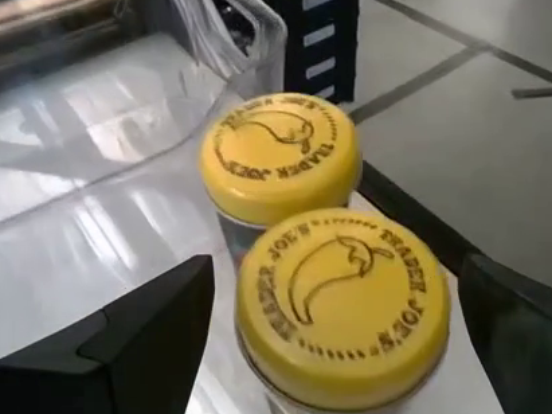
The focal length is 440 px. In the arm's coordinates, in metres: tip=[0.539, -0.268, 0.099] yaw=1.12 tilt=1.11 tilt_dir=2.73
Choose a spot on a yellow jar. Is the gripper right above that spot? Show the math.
Yellow jar: pixel (344, 299)
Going straight down, the gripper lands at: (341, 277)
Offset right in the picture ~ 0.000 m
Offset up in the picture ~ -0.013 m
Picture right, in the arm's axes = (cos(yaw), sin(yaw)) = (cos(1.12), sin(1.12)) = (0.436, 0.900)
Picture up, in the arm's axes = (-sin(yaw), cos(yaw)) = (-0.900, 0.436)
Move = offset right * picture right + offset up * picture up = 0.000 * (0.436, 0.900) + (-0.013) * (-0.900, 0.436) = (0.012, -0.006) m
Target = tip + move = (0.539, -0.268) + (0.012, -0.006) = (0.551, -0.274) m
Length of the move = sqrt(0.012**2 + (-0.006)**2) = 0.013 m
Lined up (within 0.02 m)? 0.013 < 0.02, so yes
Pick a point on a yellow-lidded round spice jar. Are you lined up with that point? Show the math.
Yellow-lidded round spice jar: pixel (281, 161)
Going straight down, the gripper lands at: (341, 277)
Offset right in the picture ~ -0.016 m
Offset up in the picture ~ 0.040 m
Picture right, in the arm's axes = (cos(yaw), sin(yaw)) = (cos(1.12), sin(1.12)) = (0.436, 0.900)
Picture up, in the arm's axes = (-sin(yaw), cos(yaw)) = (-0.900, 0.436)
Move = offset right * picture right + offset up * picture up = -0.016 * (0.436, 0.900) + 0.040 * (-0.900, 0.436) = (-0.043, 0.003) m
Target = tip + move = (0.539, -0.268) + (-0.043, 0.003) = (0.496, -0.265) m
Length of the move = sqrt((-0.043)**2 + 0.003**2) = 0.043 m
Lined up (within 0.02 m)? 0.043 >= 0.02, so no
